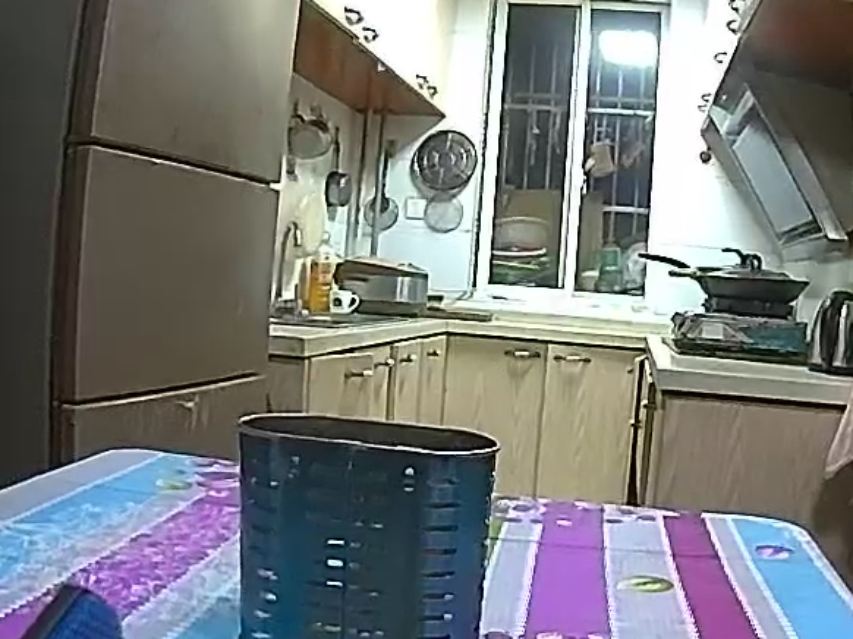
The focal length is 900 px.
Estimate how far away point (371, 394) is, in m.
2.561
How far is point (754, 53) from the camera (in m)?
2.368
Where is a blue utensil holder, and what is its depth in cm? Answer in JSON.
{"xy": [364, 526], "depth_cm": 48.8}
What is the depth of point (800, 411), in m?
1.867
